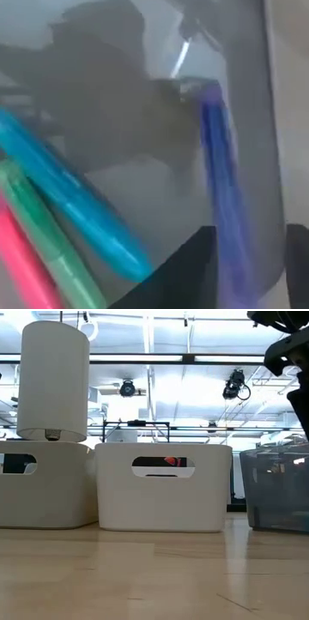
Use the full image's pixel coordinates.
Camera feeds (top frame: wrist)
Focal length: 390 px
1. Between the blue marker @ (62, 190) and the green marker @ (57, 244), how far is it, in cm?
approximately 2.3 cm
2. Need depth of the green marker @ (57, 244) from the camera. (in cm)
approximately 16.1 cm
3. What distance is the purple marker @ (225, 184) from the camera at, in cm?
approximately 17.1 cm
